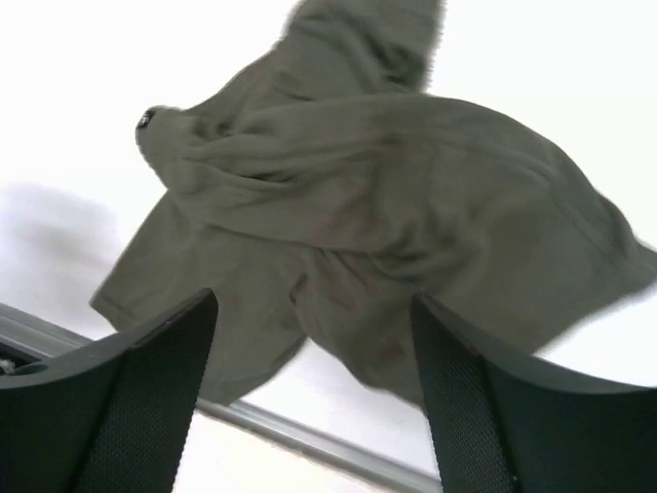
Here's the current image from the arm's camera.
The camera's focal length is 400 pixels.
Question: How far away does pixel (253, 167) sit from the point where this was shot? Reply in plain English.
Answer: The estimated depth of pixel (253, 167) from the camera is 289 mm.

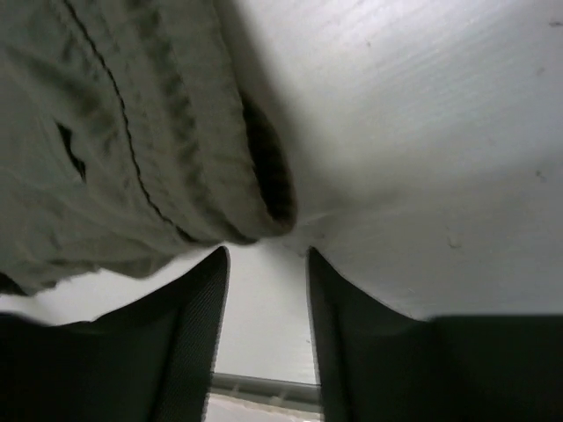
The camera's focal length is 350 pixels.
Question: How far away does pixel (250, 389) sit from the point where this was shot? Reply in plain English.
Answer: The estimated depth of pixel (250, 389) from the camera is 281 mm.

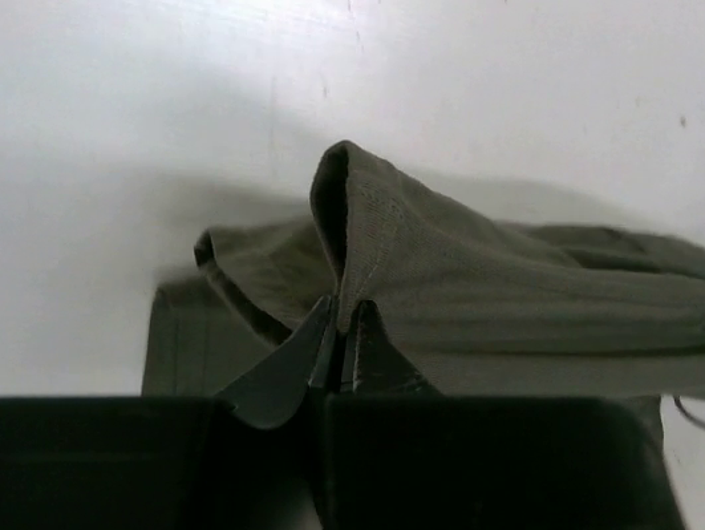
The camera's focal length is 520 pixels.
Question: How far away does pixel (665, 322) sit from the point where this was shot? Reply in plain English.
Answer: The estimated depth of pixel (665, 322) from the camera is 389 mm.

